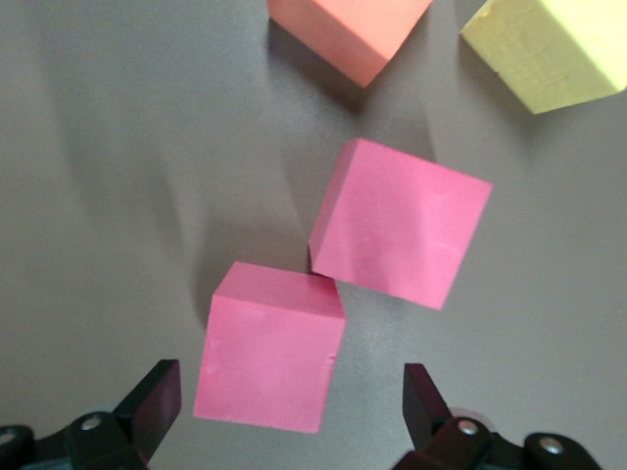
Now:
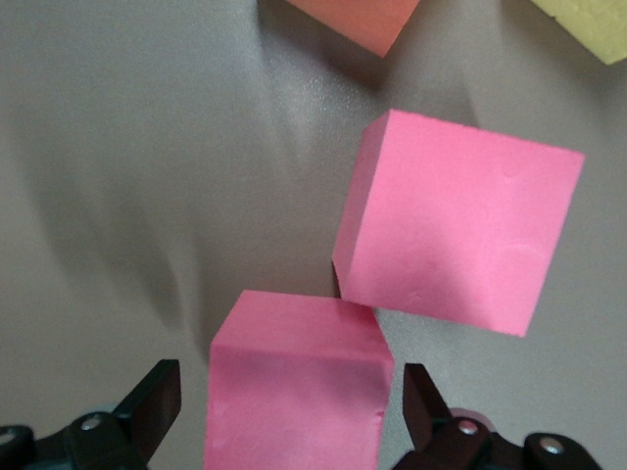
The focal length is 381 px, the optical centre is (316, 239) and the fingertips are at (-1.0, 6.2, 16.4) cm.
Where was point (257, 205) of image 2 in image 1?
[253, 194]
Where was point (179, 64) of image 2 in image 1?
[200, 74]
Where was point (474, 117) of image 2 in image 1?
[430, 142]
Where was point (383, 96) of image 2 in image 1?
[361, 118]
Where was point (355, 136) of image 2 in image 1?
[336, 147]
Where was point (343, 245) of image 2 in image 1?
[317, 231]
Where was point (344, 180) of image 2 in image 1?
[324, 181]
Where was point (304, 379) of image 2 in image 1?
[278, 328]
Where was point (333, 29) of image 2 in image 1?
[328, 62]
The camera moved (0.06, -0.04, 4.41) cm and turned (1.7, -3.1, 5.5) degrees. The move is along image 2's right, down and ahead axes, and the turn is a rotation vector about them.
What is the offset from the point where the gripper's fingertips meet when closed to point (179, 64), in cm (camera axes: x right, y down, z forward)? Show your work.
In image 1: (200, 74)
Lens distortion: small
Without the rotation = (200, 74) rotated by (-1.7, 3.1, -5.5) degrees = (209, 100)
Shift in y = 100 - 64 = 36 px
Pixels from centre = 100 - 239 = -139 px
Depth = (focal length * move down - pixels from centre * move ahead) / shift = (381 * (-0.04) - (-139) * 4.41) / 36 = (-15.24 - (-612.99)) / 36 = 597.75 / 36 = 16.6 cm
Right of the camera = (x - centre x) * depth / focal length = (179 - 316) * 16.6 / 381 = -6.0 cm
Down from the camera = (y - centre y) * depth / focal length = (64 - 239) * 16.6 / 381 = -7.6 cm
Offset = (right, down, depth) - fingertips = (-6.0, -7.6, 16.6) - (-1.0, 6.2, 16.4) = (-5.0, -13.8, 0.2) cm
Between the fingers? no
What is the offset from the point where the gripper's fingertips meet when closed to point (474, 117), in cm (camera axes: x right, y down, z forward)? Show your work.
In image 1: (430, 142)
Lens distortion: small
Without the rotation = (430, 142) rotated by (-1.7, 3.1, -5.5) degrees = (442, 141)
Shift in x = 442 - 474 = -32 px
Pixels from centre = 442 - 316 = 126 px
Depth = (focal length * move right - pixels from centre * move ahead) / shift = (381 * 0.06 - 126 * 4.41) / (-32) = (22.86 - 555.66) / (-32) = -532.8 / (-32) = 16.6 cm
Right of the camera = (x - centre x) * depth / focal length = (474 - 316) * 16.6 / 381 = 6.9 cm
Down from the camera = (y - centre y) * depth / focal length = (117 - 239) * 16.6 / 381 = -5.3 cm
Offset = (right, down, depth) - fingertips = (6.9, -5.3, 16.6) - (-1.0, 6.2, 16.4) = (7.9, -11.5, 0.2) cm
Between the fingers? no
